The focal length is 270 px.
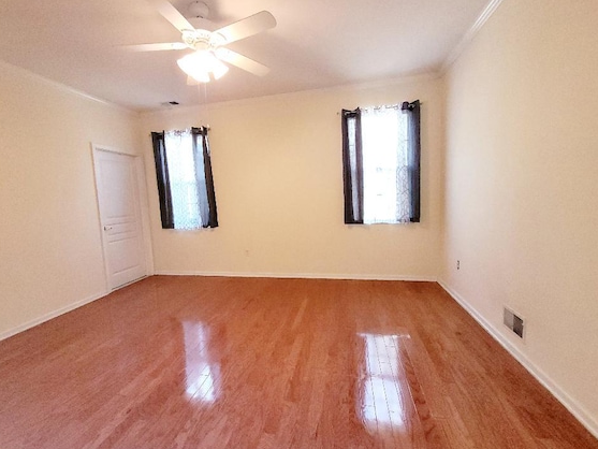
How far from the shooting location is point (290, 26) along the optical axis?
2266 millimetres

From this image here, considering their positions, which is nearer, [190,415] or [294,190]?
[190,415]

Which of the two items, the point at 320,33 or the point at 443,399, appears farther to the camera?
the point at 320,33

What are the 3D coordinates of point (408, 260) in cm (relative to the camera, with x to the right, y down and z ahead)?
(148, 49, 379)

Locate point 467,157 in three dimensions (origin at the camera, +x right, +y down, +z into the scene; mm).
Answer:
(1651, -666, 2771)

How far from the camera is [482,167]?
2459mm

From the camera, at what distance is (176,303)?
3.18 m

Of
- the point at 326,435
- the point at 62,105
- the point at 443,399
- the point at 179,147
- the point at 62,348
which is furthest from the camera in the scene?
the point at 179,147

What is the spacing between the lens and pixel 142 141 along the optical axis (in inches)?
167

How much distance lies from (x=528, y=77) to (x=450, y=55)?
4.89 ft

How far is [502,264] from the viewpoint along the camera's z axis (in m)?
2.17

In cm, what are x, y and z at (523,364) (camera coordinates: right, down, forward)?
(149, 94, 192)

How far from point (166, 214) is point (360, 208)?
9.94ft

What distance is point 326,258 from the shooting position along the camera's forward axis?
397 centimetres

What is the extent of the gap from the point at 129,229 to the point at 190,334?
2551 mm

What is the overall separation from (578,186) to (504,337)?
4.17ft

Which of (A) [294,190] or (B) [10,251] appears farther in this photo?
(A) [294,190]

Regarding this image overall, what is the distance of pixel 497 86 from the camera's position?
7.16 feet

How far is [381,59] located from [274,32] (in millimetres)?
1297

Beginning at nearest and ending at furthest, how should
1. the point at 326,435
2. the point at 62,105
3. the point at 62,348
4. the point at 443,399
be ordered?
the point at 326,435 < the point at 443,399 < the point at 62,348 < the point at 62,105

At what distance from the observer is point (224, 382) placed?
69.0 inches

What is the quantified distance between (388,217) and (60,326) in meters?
4.01

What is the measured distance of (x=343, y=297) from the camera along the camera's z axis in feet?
10.6
